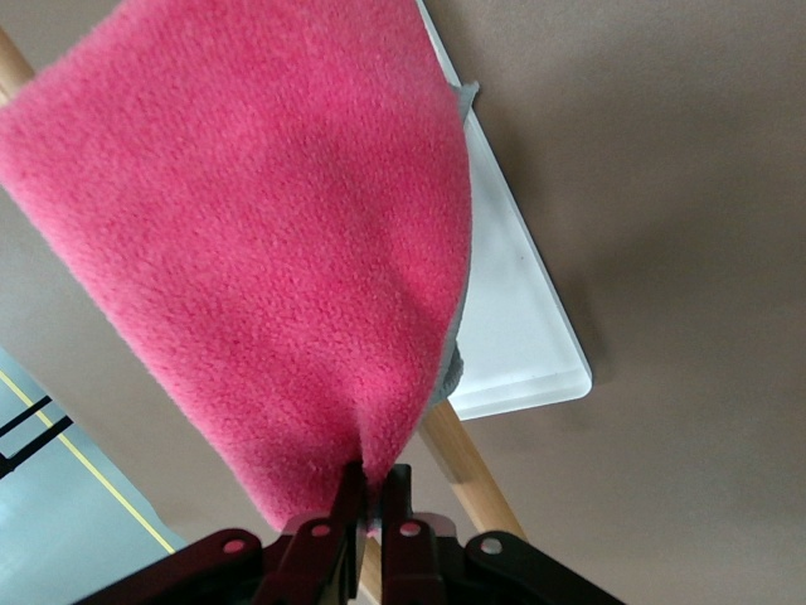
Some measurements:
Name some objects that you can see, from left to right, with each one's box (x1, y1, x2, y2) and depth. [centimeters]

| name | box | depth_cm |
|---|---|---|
| white plastic tray | [418, 0, 592, 420] | 25.2 |
| wooden stick | [419, 401, 526, 541] | 16.0 |

